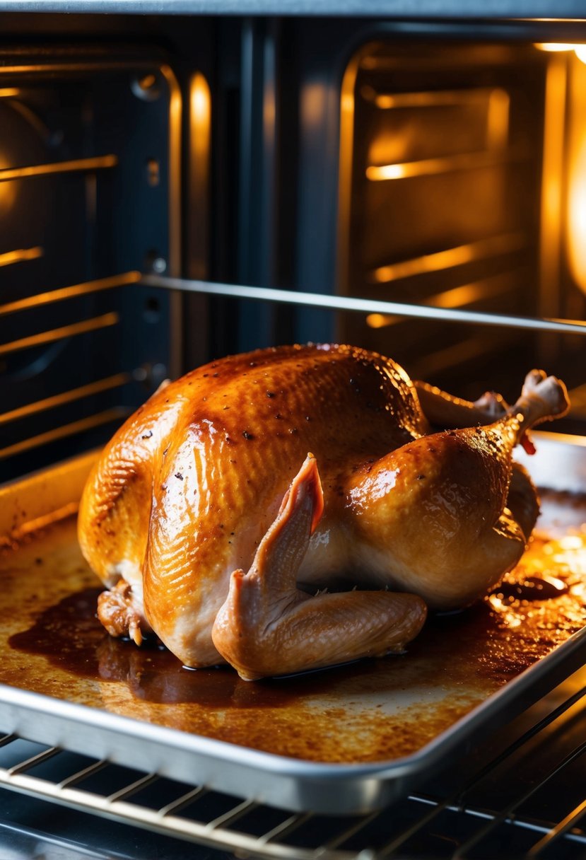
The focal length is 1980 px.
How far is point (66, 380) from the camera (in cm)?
171.2
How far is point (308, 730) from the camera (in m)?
1.26
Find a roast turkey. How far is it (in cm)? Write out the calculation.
Pixel: (306, 506)
Edges: (83, 551), (564, 410)
Size in the image = √((564 − 83)² + (551 − 410)²) = 501 px
Actual size ≈ 34.0 cm
Depth = focal length × actual size / size in the image = 1980 × 34.0 / 501 = 134.4 cm
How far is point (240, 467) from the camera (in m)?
1.32
